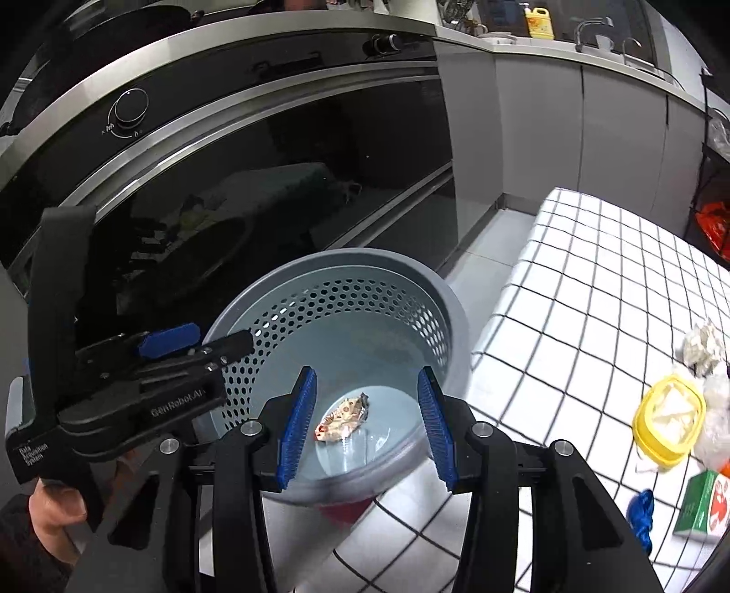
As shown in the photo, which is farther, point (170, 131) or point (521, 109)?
point (521, 109)

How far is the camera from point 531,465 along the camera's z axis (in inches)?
2.54

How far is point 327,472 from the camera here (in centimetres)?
38.2

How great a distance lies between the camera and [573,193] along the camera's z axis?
1.147ft

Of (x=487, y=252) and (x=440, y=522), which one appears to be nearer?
(x=440, y=522)

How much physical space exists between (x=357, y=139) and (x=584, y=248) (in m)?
0.395

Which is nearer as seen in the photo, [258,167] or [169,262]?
[169,262]

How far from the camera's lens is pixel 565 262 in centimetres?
26.1

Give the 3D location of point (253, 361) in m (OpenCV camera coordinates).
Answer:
(-0.142, 0.063, 0.330)

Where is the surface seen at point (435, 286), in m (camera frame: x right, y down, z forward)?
(0.062, -0.022, 0.243)

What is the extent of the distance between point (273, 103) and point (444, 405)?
0.408 m

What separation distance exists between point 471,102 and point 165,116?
2.704 ft

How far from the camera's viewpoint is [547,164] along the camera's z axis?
2.786ft

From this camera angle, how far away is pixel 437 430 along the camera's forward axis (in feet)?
0.284

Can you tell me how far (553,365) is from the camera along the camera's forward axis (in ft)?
0.618

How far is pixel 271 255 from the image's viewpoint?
0.396 metres

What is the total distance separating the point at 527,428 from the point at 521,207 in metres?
1.219

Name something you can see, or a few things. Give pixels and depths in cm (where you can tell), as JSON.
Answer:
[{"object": "blue scrap", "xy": [641, 511]}, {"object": "checked table", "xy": [593, 283], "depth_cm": 23.2}, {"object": "yellow lid", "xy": [669, 418]}]
